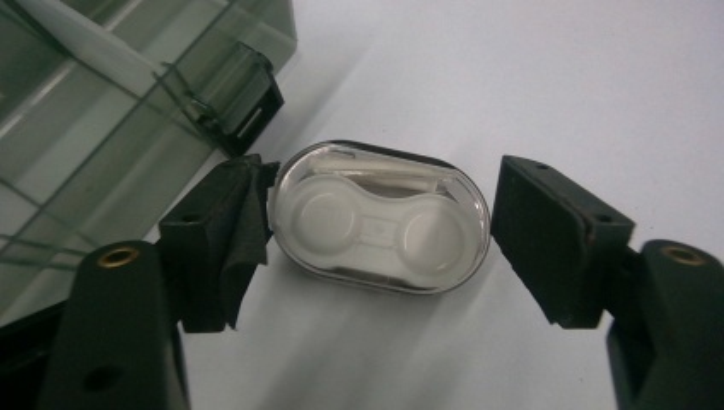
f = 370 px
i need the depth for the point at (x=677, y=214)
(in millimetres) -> 131mm
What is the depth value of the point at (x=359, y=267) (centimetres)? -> 10.1cm
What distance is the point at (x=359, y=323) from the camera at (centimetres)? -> 11.4cm
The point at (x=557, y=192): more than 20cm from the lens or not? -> Nope
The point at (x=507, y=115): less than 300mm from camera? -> Yep
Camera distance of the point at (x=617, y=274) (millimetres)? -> 69mm
